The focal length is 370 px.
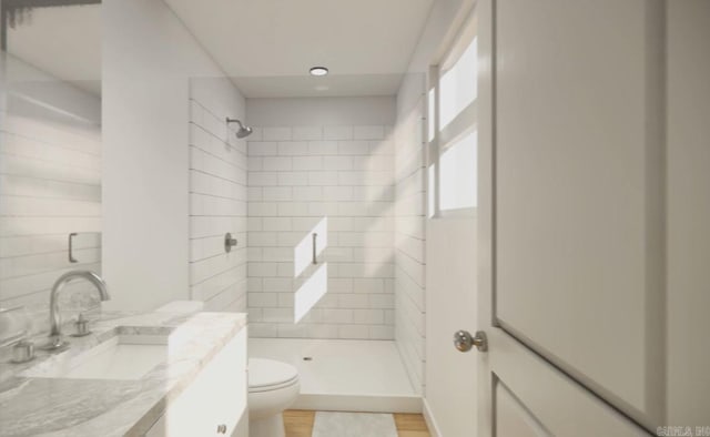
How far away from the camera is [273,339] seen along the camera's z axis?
9.41 feet

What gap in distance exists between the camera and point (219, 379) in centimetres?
122

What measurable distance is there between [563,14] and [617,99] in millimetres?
196

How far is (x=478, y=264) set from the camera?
926 mm

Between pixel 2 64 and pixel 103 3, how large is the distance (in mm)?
555

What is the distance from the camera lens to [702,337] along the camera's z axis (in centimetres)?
34

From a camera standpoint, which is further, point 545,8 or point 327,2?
point 327,2

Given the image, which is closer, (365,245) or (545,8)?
(545,8)

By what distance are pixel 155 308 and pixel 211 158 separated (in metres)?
1.02

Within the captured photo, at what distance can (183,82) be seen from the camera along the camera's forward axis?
210 centimetres

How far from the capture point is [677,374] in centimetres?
37

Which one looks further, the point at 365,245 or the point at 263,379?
the point at 365,245

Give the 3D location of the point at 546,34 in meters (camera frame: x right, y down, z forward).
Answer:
(0.31, -0.30, 0.60)

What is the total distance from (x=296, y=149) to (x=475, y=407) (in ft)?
7.08

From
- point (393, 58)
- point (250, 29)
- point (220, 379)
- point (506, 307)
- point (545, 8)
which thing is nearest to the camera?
point (545, 8)

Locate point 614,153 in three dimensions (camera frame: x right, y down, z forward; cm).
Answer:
(31, -8, 45)

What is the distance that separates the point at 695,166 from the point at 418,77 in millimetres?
2121

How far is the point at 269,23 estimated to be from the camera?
2104 mm

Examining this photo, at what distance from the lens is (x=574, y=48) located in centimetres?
52

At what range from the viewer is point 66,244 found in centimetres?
124

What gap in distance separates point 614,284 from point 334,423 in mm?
2086

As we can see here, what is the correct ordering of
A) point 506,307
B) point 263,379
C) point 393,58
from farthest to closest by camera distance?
point 393,58, point 263,379, point 506,307

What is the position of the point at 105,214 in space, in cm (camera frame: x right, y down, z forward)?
(-96, -1, 142)
